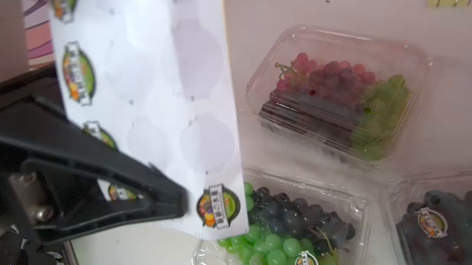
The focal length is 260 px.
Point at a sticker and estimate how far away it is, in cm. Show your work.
Position in the image: (218, 205)
Edges: (206, 225), (229, 190)
Size in the image = sqrt((229 - 206)^2 + (225 - 190)^2) = 42 px
Physical size ≈ 1.9 cm
Depth = focal length * physical size / size in the image = 260 * 1.9 / 42 = 11.8 cm
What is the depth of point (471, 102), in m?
0.328
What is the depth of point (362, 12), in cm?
45.8
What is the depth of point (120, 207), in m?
0.122
